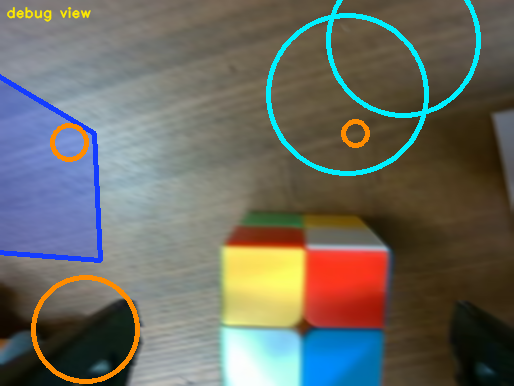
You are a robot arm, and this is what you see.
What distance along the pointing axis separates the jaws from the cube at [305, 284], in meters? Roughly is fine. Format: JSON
{"estimate_m": 0.01}
